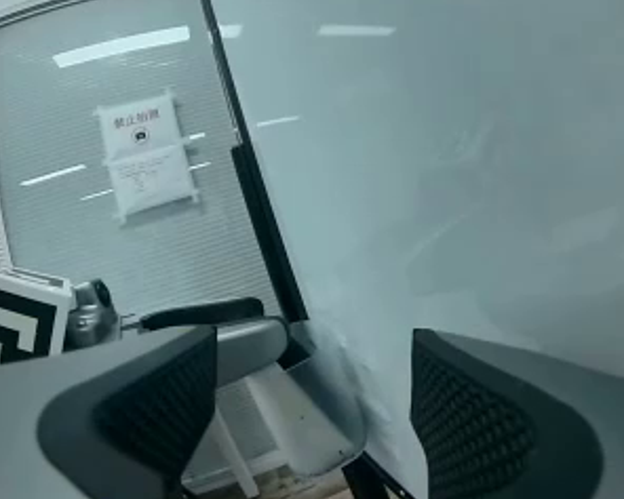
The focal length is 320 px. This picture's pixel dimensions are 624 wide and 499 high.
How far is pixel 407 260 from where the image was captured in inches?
5.09

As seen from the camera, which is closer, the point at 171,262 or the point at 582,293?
the point at 582,293

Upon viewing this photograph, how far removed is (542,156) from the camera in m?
0.06

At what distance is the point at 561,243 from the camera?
67 millimetres

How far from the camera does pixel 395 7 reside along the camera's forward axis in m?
0.08

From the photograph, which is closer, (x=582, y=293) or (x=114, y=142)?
(x=582, y=293)

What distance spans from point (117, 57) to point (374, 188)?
1487 mm

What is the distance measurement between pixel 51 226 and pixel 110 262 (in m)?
0.29

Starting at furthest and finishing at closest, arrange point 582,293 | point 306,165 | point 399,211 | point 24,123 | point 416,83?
point 24,123
point 306,165
point 399,211
point 416,83
point 582,293

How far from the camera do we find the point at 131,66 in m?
1.09

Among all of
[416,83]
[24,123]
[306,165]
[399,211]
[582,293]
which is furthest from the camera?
[24,123]

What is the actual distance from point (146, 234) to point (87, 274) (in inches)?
11.44

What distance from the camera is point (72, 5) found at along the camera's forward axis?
3.199 ft

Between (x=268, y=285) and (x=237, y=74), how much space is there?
1120 mm

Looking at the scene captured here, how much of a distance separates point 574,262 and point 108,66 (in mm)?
1557

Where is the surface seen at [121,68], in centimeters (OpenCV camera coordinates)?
(-81.7, -73.1, 107.9)

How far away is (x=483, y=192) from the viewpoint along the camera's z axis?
0.08m

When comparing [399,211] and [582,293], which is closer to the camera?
[582,293]

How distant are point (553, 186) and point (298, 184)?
0.520ft

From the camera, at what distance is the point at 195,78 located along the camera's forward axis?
117.4 centimetres

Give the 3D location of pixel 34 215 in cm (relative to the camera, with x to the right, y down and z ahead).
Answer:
(-110.4, -8.6, 103.8)

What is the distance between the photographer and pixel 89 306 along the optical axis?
18.9 cm

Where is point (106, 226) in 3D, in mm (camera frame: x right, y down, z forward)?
(-799, -65, 1121)
